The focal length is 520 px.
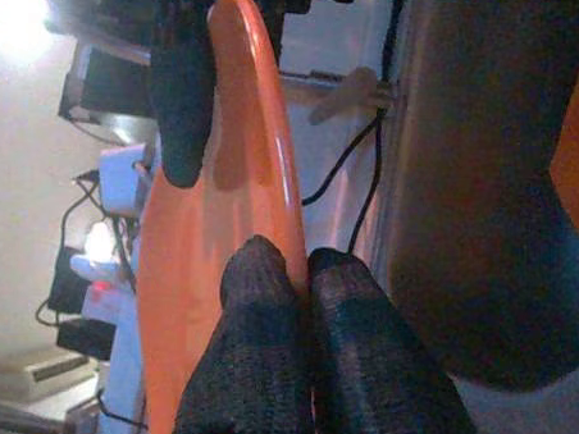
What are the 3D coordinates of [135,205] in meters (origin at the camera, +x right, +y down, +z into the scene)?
(-0.165, -0.011, 0.546)

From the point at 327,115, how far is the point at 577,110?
0.703 feet

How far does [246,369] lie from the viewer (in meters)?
0.065

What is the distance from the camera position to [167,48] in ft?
0.596

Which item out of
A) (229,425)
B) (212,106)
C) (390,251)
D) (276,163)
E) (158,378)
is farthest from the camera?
(390,251)

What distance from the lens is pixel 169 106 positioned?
0.195 m

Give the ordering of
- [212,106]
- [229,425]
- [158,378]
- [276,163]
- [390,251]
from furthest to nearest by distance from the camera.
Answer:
1. [390,251]
2. [158,378]
3. [212,106]
4. [276,163]
5. [229,425]

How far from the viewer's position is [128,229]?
57.2 cm

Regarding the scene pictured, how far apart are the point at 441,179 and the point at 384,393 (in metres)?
0.443

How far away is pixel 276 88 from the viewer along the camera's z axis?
106 mm

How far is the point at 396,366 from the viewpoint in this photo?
6.4 cm

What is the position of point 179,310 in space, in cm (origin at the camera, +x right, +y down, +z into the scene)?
(-5.2, 4.5, 24.3)

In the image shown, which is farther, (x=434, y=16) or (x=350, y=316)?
(x=434, y=16)

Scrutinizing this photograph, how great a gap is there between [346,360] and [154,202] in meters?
0.224

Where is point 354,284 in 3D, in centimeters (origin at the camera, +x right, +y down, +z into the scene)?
(1.0, 1.1, 8.1)

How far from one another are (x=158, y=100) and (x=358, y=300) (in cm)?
14.7

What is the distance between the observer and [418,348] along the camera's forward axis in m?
0.068

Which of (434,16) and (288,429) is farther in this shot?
(434,16)

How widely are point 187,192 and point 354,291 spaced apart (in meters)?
0.164

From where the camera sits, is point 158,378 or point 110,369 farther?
point 110,369

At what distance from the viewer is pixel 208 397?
6.3cm

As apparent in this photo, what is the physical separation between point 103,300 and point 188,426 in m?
0.581

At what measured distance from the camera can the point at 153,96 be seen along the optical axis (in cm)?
20.0
